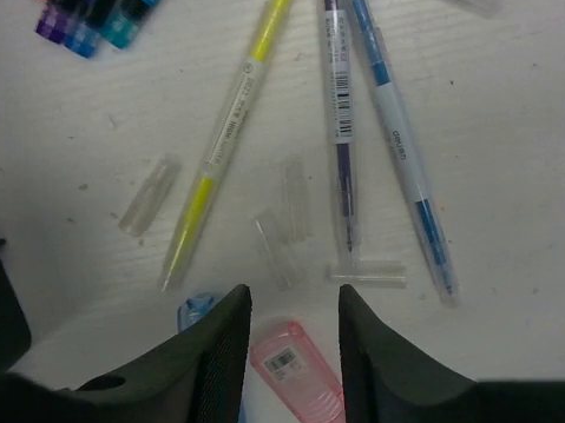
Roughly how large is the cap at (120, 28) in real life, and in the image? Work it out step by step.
True span ~ 1.1 cm
Endpoints: (110, 43), (127, 19)
Span in pixels = sqrt((127 - 110)**2 + (43 - 19)**2) = 29 px
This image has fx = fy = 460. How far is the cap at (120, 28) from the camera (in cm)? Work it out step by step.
Depth = focal length * true span / span in pixels = 460 * 1.1 / 29 = 17.4 cm
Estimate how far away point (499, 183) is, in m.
0.196
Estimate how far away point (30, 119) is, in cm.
18.0
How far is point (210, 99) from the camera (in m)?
0.181
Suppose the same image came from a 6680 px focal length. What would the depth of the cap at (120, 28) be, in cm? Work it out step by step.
Depth = focal length * true span / span in pixels = 6680 * 1.1 / 29 = 253.4 cm
